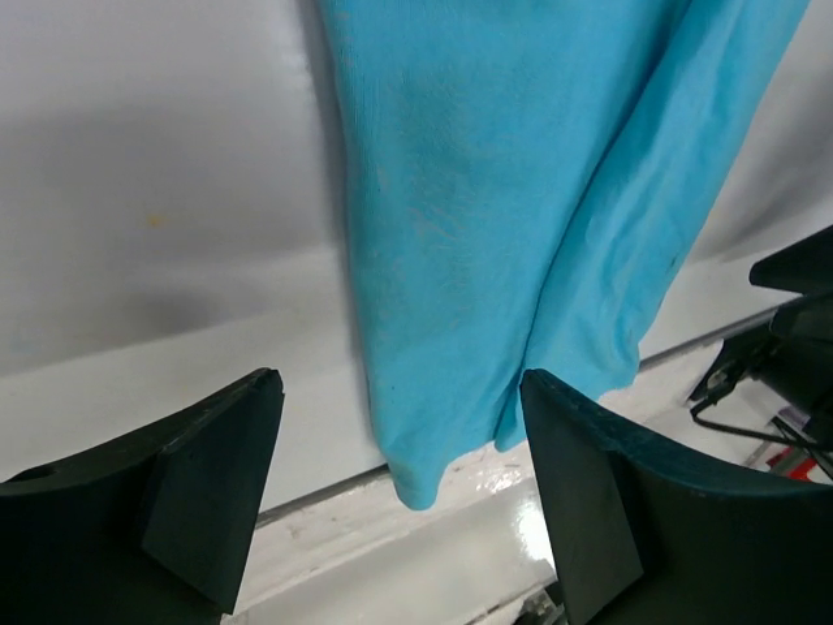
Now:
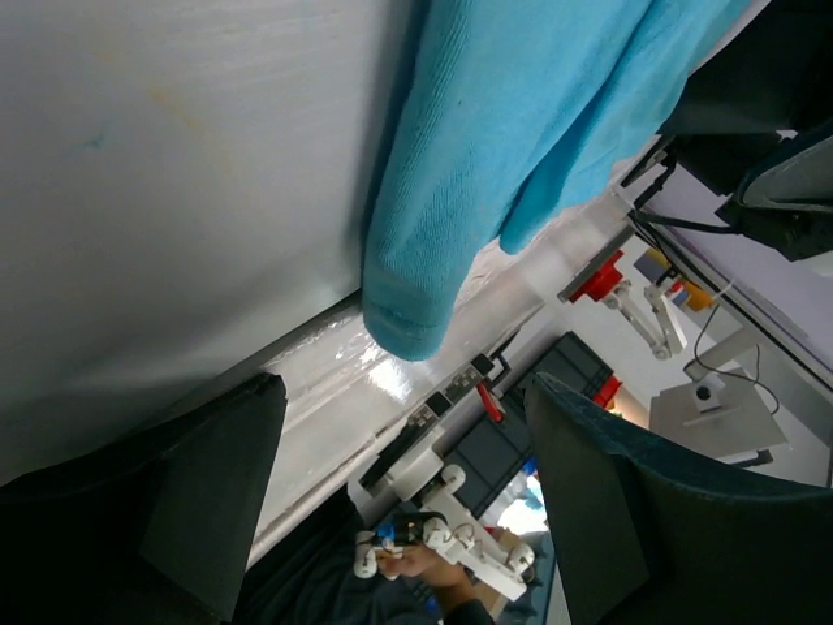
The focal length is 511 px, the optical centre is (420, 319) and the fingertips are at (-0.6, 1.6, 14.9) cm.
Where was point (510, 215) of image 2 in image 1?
[499, 426]
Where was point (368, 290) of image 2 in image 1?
[387, 464]
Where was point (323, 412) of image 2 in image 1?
[389, 551]
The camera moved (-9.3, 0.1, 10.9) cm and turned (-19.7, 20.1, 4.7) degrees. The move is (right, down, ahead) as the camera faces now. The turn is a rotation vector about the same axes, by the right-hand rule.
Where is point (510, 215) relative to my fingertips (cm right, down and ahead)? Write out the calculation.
Same point in image 1: (499, 426)
Lens distortion: small
Corrected for the turn = (499, 426) rotated by (19.7, -20.1, -4.7) degrees = (317, 248)
Parallax in x = 317 - 510 = -193 px
Pixels from centre = 317 - 420 = -103 px
Depth = (focal length * move right - pixels from centre * move ahead) / parallax = (511 * (-9.3) - (-103) * 10.9) / (-193) = (-4752.3 - (-1122.7)) / (-193) = -3629.6 / (-193) = 18.8 cm
Right of the camera = (x - centre x) * depth / focal length = (510 - 420) * 18.8 / 511 = 3.3 cm
Down from the camera = (y - centre y) * depth / focal length = (215 - 319) * 18.8 / 511 = -3.8 cm
Offset = (right, down, depth) - fingertips = (3.3, -3.8, 18.8) - (-0.6, 1.6, 14.9) = (3.9, -5.4, 3.9) cm
Would closing now pinch that exact spot? no
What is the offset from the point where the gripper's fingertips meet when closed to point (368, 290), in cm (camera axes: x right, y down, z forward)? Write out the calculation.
Same point in image 1: (387, 464)
Lens distortion: small
Corrected for the turn = (387, 464) rotated by (19.7, -20.1, -4.7) degrees = (204, 297)
Parallax in x = 204 - 368 = -164 px
Pixels from centre = 204 - 420 = -216 px
Depth = (focal length * move right - pixels from centre * move ahead) / parallax = (511 * (-9.3) - (-216) * 10.9) / (-164) = (-4752.3 - (-2354.4)) / (-164) = -2397.9 / (-164) = 14.6 cm
Right of the camera = (x - centre x) * depth / focal length = (368 - 420) * 14.6 / 511 = -1.5 cm
Down from the camera = (y - centre y) * depth / focal length = (290 - 319) * 14.6 / 511 = -0.8 cm
Offset = (right, down, depth) - fingertips = (-1.5, -0.8, 14.6) - (-0.6, 1.6, 14.9) = (-0.9, -2.4, -0.3) cm
Would closing now pinch that exact spot? no
